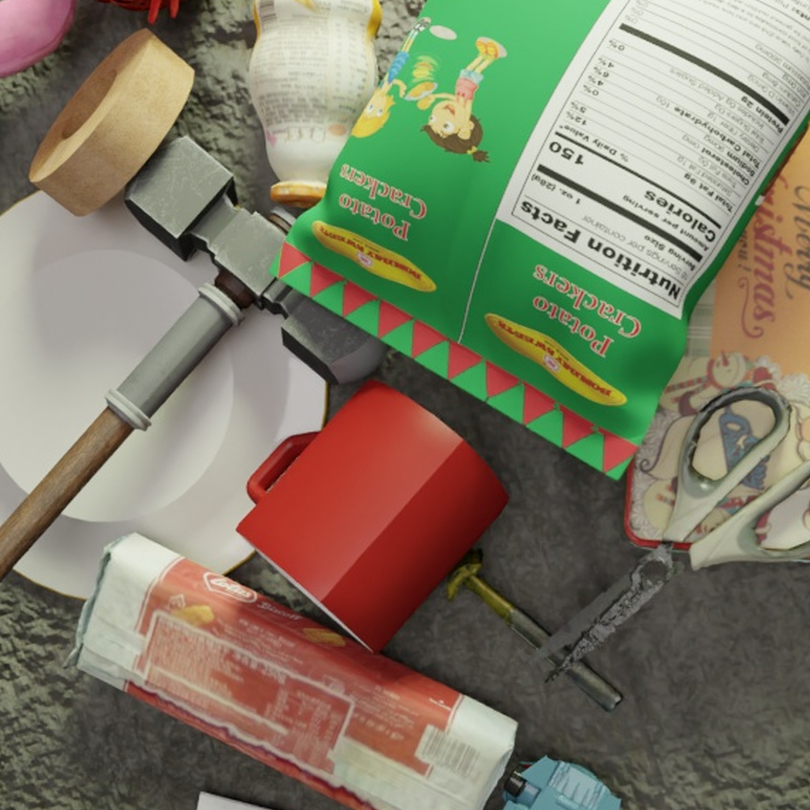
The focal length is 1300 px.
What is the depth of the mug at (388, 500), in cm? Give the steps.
Edge pixels: (442, 420), (294, 585)
Real span ≈ 10.6 cm
Apparent span = √((442 − 294)² + (585 − 420)²) = 222 px
Depth = focal length × real span ÷ apparent span = 1300 × 10.6 ÷ 222 = 62.1 cm
